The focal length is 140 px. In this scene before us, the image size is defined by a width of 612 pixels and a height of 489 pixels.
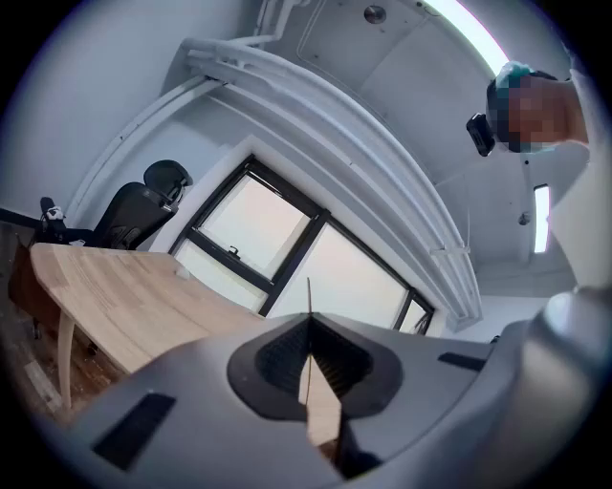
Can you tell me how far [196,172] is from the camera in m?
0.758

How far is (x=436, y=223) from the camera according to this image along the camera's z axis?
0.952m

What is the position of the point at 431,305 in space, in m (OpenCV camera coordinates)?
(2.051, 0.996, 1.813)

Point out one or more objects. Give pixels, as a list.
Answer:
- spoon (308, 295)

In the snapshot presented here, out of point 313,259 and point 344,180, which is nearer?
point 344,180

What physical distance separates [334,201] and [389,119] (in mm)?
1349

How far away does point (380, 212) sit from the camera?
1249 millimetres

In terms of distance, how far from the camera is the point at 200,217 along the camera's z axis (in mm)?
985

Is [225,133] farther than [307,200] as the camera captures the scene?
No

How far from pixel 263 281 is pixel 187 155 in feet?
3.629

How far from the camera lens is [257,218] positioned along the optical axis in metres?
1.200

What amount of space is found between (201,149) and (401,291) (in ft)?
8.504

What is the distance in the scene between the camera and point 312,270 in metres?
1.324

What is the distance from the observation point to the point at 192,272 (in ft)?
3.164

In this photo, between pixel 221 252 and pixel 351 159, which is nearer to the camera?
pixel 351 159

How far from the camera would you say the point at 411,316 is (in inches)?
69.94

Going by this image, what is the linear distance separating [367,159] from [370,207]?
488 mm

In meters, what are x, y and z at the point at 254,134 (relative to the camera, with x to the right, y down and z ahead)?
(-0.401, -0.863, 0.927)
